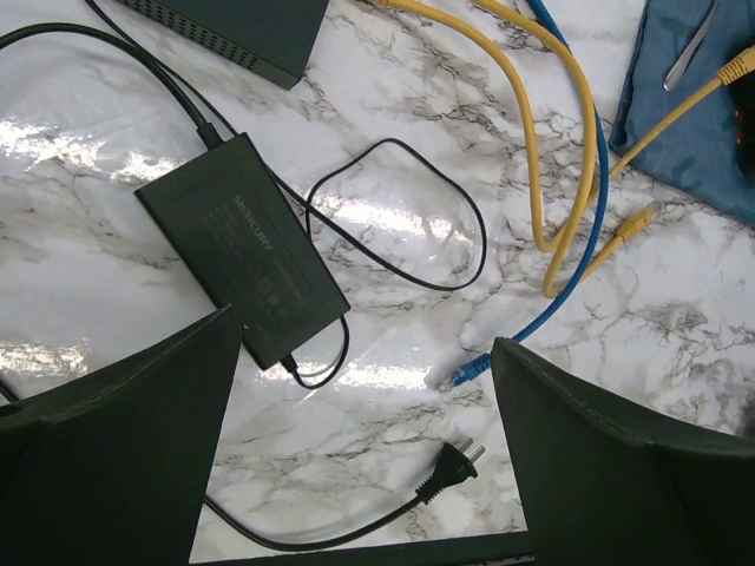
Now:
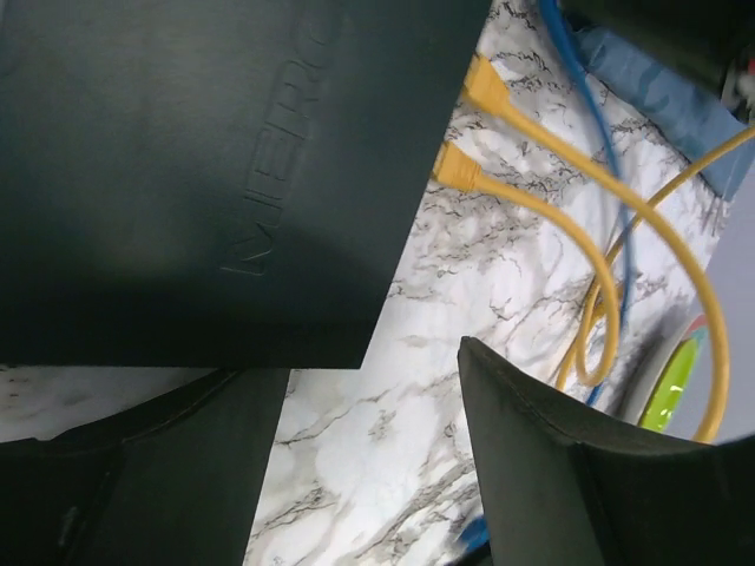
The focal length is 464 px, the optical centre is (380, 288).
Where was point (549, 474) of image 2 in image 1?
on the gripper
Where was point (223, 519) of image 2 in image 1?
on the gripper
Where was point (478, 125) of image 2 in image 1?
[563, 196]
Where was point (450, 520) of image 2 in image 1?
hidden
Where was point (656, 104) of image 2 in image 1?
[691, 185]
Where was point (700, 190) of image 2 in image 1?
out of view
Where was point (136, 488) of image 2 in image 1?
on the gripper
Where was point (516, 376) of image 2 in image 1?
on the gripper
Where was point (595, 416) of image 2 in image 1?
on the gripper
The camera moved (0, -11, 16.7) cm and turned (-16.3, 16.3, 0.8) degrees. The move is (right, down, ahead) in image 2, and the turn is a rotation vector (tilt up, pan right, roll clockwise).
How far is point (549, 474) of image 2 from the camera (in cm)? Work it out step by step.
Match in image 1: it moves with the camera, so can't triangulate
Estimated depth ≈ 7.0 cm
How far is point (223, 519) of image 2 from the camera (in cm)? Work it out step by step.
Match in image 1: it moves with the camera, so can't triangulate
Estimated depth ≈ 10.8 cm
